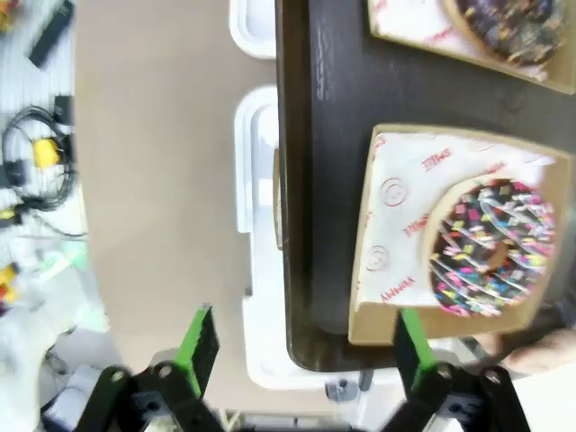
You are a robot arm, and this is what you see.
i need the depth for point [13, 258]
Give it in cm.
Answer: I'd estimate 62.2 centimetres.
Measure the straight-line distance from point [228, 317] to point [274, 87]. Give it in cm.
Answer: Roughly 34.1 centimetres.
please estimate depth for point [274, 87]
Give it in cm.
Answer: It's 35.5 centimetres away.
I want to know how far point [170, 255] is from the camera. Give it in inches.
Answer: 18.0 inches from the camera.
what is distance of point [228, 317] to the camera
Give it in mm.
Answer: Roughly 492 millimetres.
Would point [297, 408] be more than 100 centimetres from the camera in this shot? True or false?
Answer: false
